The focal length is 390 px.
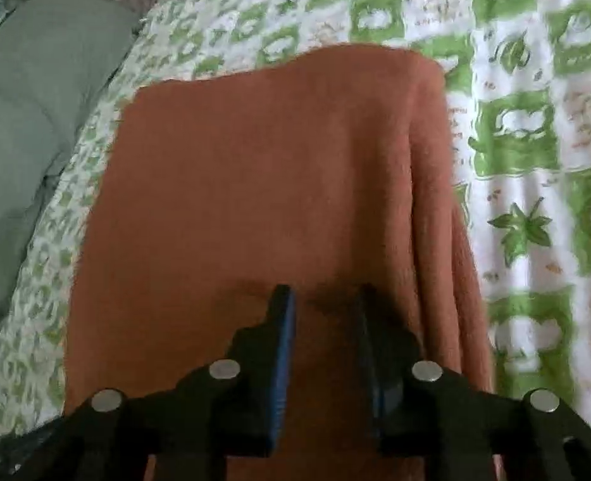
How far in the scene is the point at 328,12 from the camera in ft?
0.78

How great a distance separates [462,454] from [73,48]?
0.61 m

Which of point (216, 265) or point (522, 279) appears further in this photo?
point (216, 265)

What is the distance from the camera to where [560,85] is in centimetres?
13.7

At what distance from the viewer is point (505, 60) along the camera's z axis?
160 mm

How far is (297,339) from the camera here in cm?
13.5

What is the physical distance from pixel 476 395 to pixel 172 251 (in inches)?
6.00

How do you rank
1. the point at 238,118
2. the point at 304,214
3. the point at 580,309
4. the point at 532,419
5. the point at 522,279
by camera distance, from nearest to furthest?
the point at 532,419
the point at 580,309
the point at 522,279
the point at 304,214
the point at 238,118

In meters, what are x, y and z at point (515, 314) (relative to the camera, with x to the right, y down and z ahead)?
(0.077, 0.028, 0.121)

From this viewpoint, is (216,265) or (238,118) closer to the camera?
(216,265)

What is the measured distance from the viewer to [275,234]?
0.16 metres

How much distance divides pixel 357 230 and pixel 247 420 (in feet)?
0.27

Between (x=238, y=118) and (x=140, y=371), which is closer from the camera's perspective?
(x=140, y=371)

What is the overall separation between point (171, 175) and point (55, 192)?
1.187 ft

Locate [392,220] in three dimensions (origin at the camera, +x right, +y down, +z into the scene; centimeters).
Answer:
(3.2, -0.7, 12.8)

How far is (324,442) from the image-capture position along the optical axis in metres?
0.11

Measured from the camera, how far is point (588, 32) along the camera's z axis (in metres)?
0.13

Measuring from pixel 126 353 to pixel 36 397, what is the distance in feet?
0.72

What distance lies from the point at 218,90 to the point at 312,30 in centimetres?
7.8

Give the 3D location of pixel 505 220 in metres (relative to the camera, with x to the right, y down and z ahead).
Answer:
(0.083, -0.006, 0.138)

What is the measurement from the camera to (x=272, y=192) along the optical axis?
0.17m

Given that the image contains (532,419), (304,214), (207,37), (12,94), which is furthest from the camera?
(12,94)

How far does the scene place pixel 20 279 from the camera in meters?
0.44
